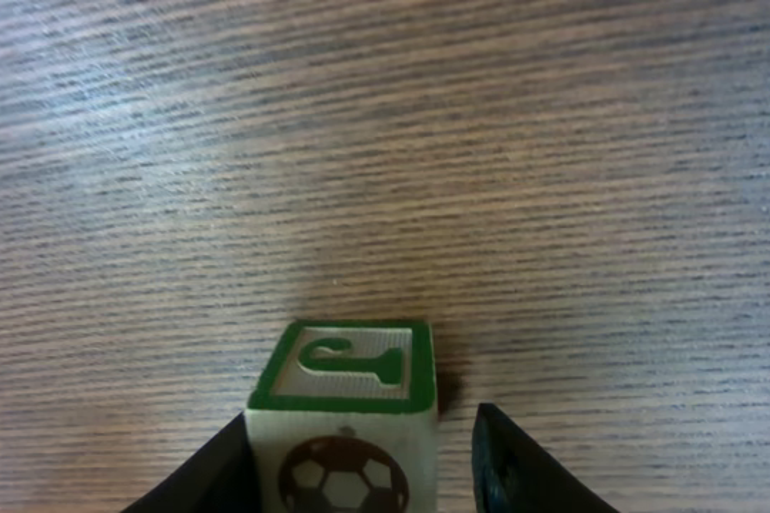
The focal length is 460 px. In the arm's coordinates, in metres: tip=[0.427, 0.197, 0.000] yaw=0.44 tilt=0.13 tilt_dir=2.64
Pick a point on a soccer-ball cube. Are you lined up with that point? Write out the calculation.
Soccer-ball cube: pixel (341, 415)
Where the gripper would land: (372, 425)
Gap right in the image ≈ -0.003 m
Gap up in the image ≈ 0.018 m
Image right, in the arm's axes = (cos(yaw), sin(yaw)) = (cos(0.44), sin(0.44)) = (0.905, 0.426)
Image up, in the arm's axes = (-sin(yaw), cos(yaw)) = (-0.426, 0.905)
Move = gap right · image right + gap up · image up = -0.003 · (0.905, 0.426) + 0.018 · (-0.426, 0.905) = (-0.010, 0.015) m
Goal = tip + move = (0.427, 0.197) + (-0.010, 0.015) = (0.417, 0.212) m
Distance to move = √((-0.010)² + 0.015²) = 0.018 m
Lined up (within 0.02 m)? 0.018 < 0.02, so yes
